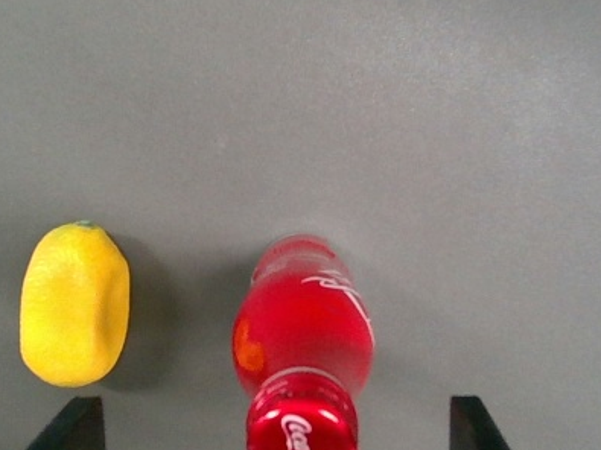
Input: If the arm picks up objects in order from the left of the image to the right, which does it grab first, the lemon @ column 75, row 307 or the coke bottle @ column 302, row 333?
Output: the lemon
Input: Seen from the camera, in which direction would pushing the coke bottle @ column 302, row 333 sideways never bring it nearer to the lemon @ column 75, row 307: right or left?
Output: right
